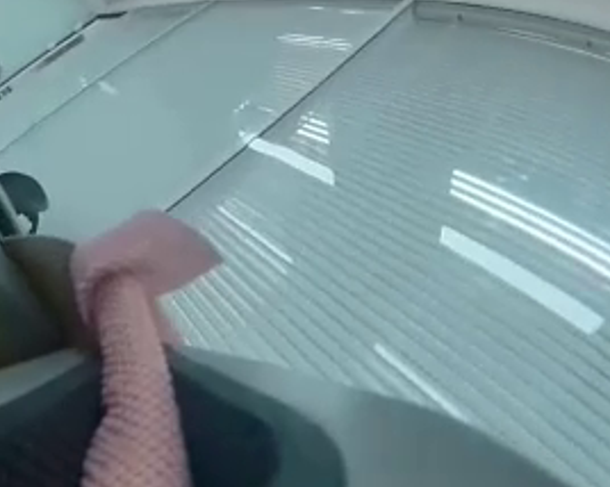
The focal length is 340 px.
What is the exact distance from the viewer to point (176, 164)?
0.75m

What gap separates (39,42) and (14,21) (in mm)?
294

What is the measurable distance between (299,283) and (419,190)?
0.26m

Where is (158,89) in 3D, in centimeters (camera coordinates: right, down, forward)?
(-46.3, -52.2, 101.5)

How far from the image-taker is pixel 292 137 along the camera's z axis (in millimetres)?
755

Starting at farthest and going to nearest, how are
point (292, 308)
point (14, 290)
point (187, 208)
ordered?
1. point (187, 208)
2. point (292, 308)
3. point (14, 290)

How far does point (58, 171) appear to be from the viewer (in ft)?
2.72

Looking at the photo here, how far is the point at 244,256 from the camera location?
596 millimetres

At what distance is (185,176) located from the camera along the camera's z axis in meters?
0.72

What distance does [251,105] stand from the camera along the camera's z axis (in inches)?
33.17

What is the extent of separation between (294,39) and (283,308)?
0.89 metres

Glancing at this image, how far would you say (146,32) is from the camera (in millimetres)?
1468

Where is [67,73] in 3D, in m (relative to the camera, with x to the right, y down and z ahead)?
(-1.254, -0.951, 1.430)

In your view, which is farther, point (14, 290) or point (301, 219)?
point (301, 219)

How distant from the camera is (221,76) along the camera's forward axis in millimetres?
974

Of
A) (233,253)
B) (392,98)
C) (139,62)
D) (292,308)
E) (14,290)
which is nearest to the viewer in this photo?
(14,290)

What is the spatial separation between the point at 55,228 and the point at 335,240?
0.64m

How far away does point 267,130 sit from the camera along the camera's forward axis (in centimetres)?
77.4

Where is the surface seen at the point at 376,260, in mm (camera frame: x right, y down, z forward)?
(107, 26, 564)

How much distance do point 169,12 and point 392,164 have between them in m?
1.73

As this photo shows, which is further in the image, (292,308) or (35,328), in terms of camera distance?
(292,308)

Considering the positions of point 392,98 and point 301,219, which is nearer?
point 301,219

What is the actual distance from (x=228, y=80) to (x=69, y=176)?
56.6 centimetres
